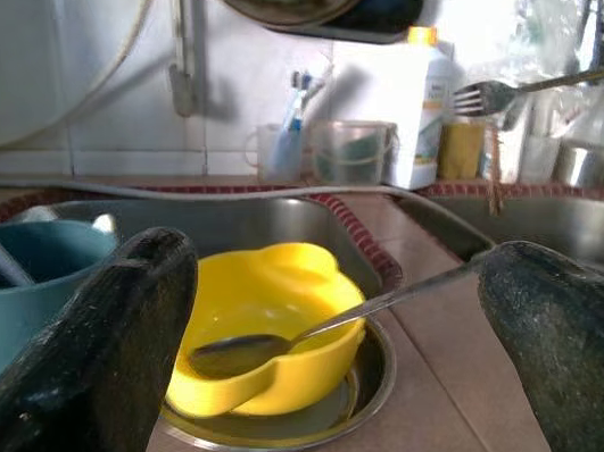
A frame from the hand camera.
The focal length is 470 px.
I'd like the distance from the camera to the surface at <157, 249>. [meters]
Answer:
0.088 meters
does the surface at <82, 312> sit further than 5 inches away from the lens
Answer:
no
